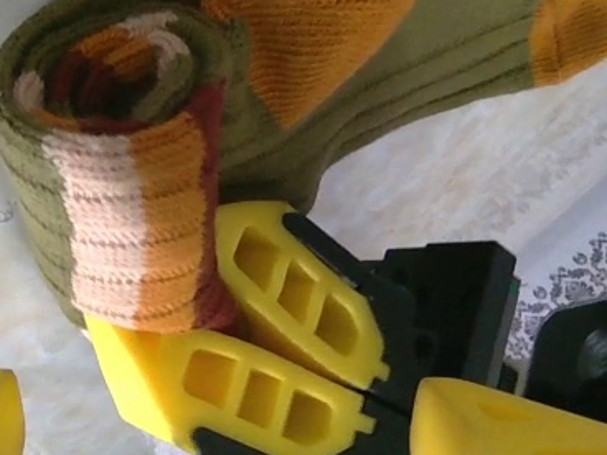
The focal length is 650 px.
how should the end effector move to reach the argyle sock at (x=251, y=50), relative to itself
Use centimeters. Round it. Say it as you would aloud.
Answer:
right: one centimetre, up: four centimetres, forward: five centimetres
